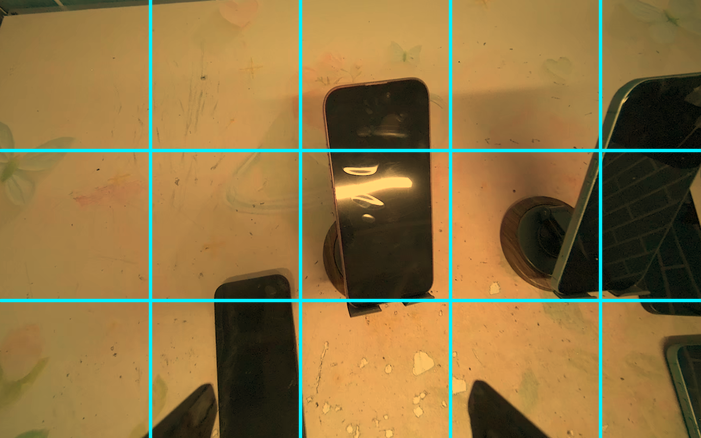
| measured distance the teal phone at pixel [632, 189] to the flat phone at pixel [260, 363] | 30.6 centimetres |
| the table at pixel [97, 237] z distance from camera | 26.6 centimetres |
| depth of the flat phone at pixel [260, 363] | 22.5 centimetres |
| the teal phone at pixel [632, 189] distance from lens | 18.5 centimetres |
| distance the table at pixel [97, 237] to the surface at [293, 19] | 34.8 centimetres |
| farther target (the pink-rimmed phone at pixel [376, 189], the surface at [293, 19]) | the surface at [293, 19] |
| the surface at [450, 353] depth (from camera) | 24.0 centimetres |
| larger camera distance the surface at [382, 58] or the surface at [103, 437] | the surface at [382, 58] |
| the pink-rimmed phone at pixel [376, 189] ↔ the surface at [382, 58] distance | 24.7 centimetres |
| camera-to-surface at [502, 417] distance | 7.1 centimetres |
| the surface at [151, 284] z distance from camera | 25.2 centimetres |
